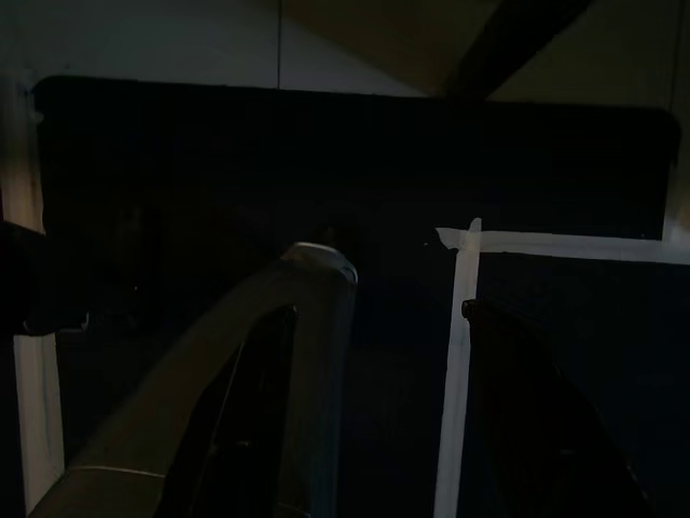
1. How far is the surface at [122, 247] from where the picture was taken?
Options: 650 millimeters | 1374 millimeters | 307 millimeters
650 millimeters
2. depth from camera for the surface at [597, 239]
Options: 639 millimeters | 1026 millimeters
639 millimeters
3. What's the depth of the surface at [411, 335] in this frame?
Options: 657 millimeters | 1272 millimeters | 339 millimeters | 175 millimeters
657 millimeters
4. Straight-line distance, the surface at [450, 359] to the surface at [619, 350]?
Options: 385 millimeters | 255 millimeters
255 millimeters
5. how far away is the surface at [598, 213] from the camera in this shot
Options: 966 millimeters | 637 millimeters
637 millimeters
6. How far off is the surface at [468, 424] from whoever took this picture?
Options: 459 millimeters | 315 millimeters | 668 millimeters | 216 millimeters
668 millimeters
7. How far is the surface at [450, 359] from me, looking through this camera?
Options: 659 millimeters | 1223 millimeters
659 millimeters
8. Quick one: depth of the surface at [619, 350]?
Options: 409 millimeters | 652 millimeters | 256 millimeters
652 millimeters
